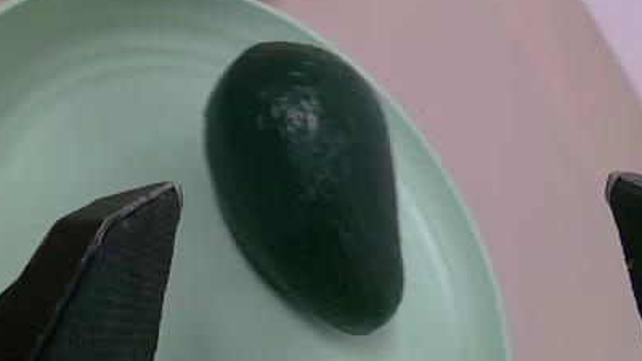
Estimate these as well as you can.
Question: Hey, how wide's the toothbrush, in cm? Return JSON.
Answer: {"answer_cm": null}

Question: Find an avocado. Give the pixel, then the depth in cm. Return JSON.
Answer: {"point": [305, 185], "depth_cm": 17.0}

